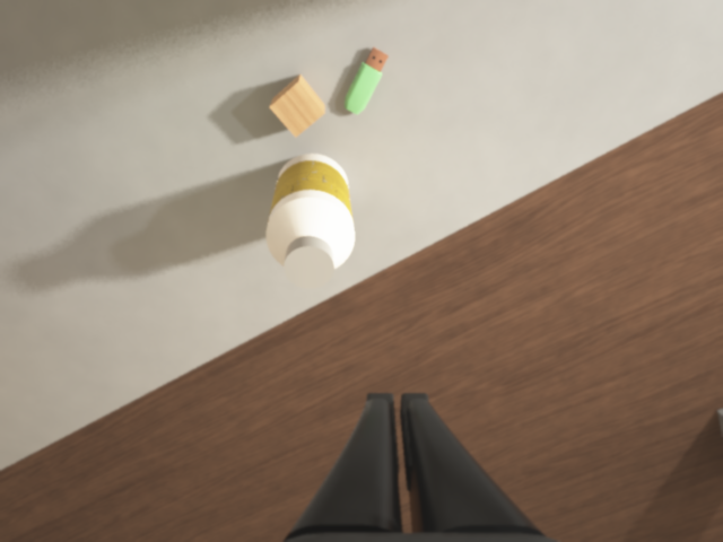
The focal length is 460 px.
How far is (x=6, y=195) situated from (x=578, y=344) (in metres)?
1.392

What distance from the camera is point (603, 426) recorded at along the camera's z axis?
5.195 feet

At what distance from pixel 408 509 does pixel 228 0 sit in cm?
187.1

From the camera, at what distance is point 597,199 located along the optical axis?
3.603 feet

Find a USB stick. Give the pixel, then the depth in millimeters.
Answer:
[365, 81], 323 millimeters

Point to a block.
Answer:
(297, 106)

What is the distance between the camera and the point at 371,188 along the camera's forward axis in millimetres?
377

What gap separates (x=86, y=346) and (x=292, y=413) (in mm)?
1059

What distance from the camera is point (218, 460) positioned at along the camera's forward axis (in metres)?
1.532

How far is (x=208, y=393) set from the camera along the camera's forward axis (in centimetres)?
135.8

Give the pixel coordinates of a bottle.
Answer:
(311, 220)

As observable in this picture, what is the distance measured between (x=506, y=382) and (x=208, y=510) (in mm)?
1181

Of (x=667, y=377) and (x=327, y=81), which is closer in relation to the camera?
(x=327, y=81)

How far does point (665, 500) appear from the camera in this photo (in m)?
1.886

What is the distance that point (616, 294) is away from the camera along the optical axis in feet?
4.146

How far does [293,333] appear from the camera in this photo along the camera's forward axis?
125.7 centimetres

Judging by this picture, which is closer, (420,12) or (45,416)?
(420,12)

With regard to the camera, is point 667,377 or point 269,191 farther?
point 667,377

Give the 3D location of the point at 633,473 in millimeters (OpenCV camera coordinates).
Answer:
(1044, 779, 1759)

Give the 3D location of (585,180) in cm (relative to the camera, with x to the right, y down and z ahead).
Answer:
(52.4, -21.2, 106.9)
